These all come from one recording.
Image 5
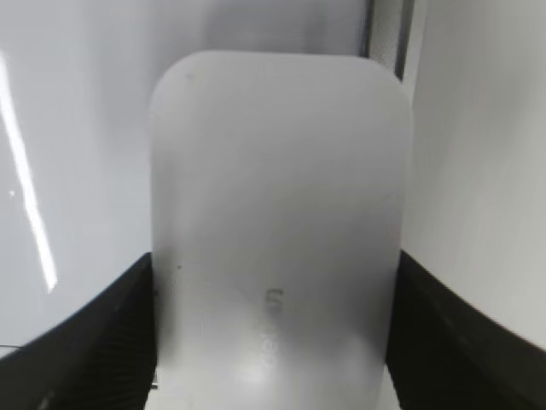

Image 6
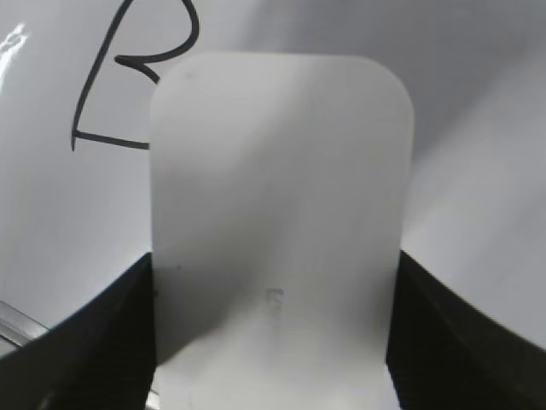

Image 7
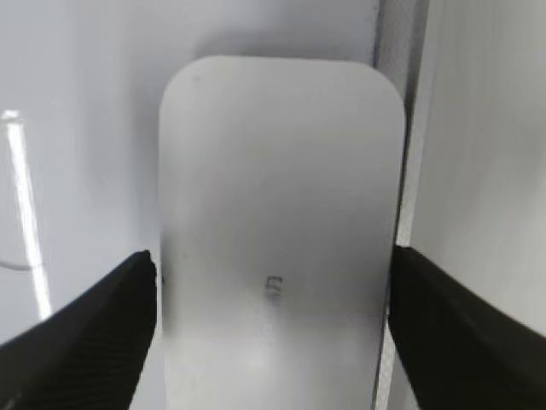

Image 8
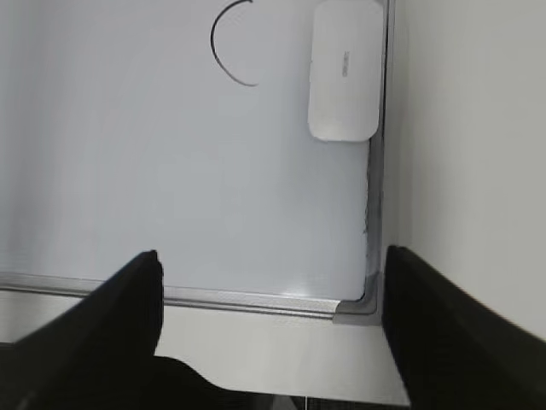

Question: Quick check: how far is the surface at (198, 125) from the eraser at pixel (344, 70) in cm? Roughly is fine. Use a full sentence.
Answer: The surface at (198, 125) and the eraser at pixel (344, 70) sit about 15 centimeters from each other.

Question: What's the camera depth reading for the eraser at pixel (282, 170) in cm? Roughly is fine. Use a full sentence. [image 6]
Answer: The estimated depth of the eraser at pixel (282, 170) from the camera is 10 centimeters.

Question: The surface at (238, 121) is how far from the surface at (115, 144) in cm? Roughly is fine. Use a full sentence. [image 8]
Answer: The distance of the surface at (115, 144) from the surface at (238, 121) is about 13 centimeters.

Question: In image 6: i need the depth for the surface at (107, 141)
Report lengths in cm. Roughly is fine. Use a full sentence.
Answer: The surface at (107, 141) has a depth from the camera of 20 centimeters.

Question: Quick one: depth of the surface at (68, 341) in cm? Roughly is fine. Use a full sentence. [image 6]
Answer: From the look of it, the surface at (68, 341) is 7 centimeters from the camera.

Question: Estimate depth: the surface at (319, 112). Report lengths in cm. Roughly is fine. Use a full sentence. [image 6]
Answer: Relative to the camera, the surface at (319, 112) sits at a depth of 10 centimeters.

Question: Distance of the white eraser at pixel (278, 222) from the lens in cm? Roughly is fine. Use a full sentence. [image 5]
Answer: The depth at the white eraser at pixel (278, 222) is 10 centimeters.

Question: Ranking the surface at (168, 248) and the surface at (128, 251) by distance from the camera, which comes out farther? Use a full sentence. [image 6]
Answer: Depth comparison of the surface at (168, 248) and the surface at (128, 251): the farther is the surface at (128, 251).

